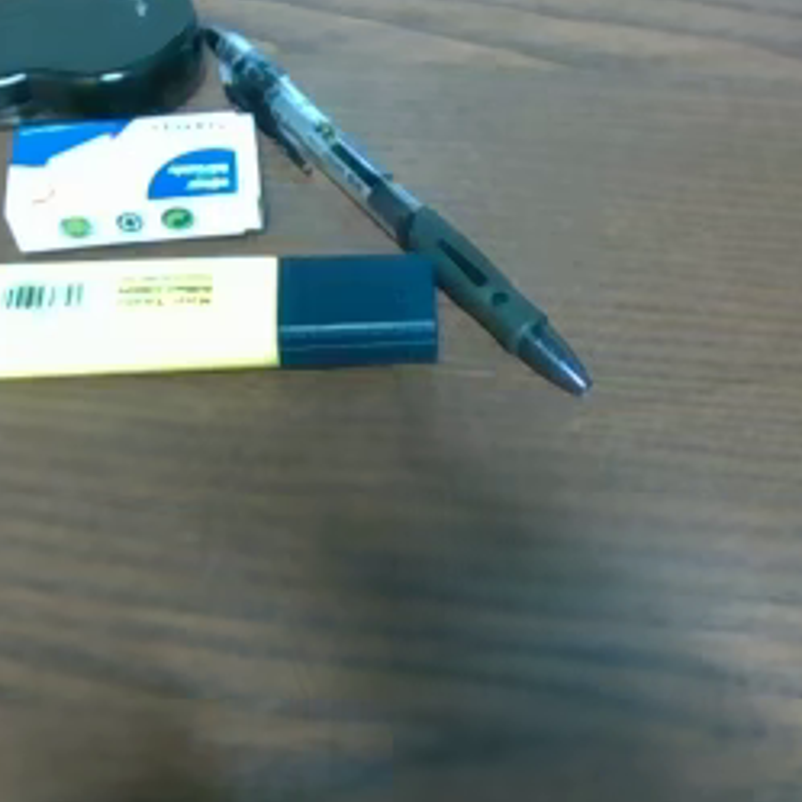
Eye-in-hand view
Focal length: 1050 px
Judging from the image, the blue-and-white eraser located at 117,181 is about six centimetres long.
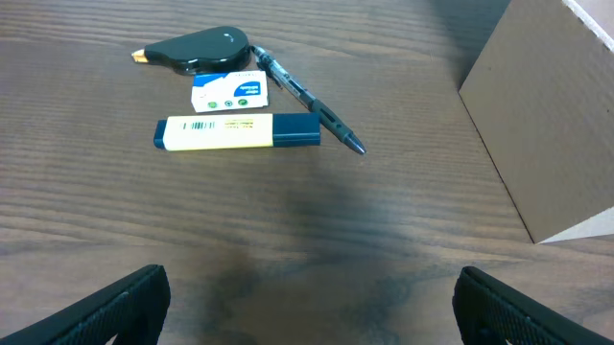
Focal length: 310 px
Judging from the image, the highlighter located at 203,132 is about eleven centimetres long.
